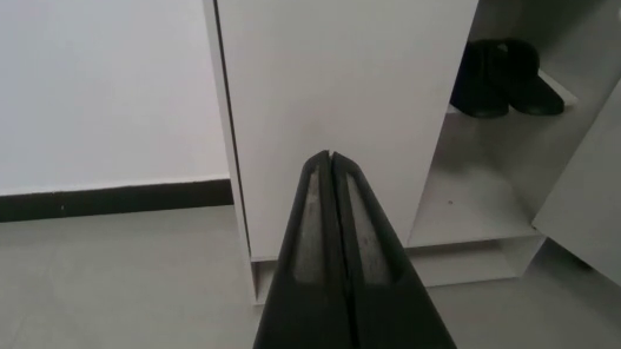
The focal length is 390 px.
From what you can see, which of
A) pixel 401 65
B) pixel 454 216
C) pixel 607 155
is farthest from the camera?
pixel 454 216

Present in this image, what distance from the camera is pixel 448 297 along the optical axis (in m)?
0.764

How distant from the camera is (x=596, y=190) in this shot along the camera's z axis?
585mm

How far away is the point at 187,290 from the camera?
2.462ft

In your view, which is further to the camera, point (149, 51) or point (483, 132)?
point (483, 132)

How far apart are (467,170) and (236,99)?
0.567m

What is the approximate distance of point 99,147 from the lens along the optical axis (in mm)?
774

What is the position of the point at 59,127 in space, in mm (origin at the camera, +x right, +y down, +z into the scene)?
(-490, -91, 733)

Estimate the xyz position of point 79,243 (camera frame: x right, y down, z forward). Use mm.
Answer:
(-505, 151, 817)

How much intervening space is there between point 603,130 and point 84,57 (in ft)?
2.710

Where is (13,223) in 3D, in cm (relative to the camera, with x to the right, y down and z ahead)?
(-67.9, 11.2, 84.9)

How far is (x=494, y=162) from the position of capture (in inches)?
32.35

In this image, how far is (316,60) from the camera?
0.403 metres

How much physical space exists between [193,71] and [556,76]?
62.2cm

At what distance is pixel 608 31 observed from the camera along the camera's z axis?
544 mm

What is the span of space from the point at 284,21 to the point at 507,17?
541 millimetres

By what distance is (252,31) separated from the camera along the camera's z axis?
0.370 metres

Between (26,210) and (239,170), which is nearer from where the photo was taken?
(239,170)

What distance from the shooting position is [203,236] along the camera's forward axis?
2.758 feet

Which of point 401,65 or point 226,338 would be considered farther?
point 226,338

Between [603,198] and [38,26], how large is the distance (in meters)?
0.928

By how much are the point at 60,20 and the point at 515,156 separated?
849mm

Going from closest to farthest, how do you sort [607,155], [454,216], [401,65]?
[401,65], [607,155], [454,216]
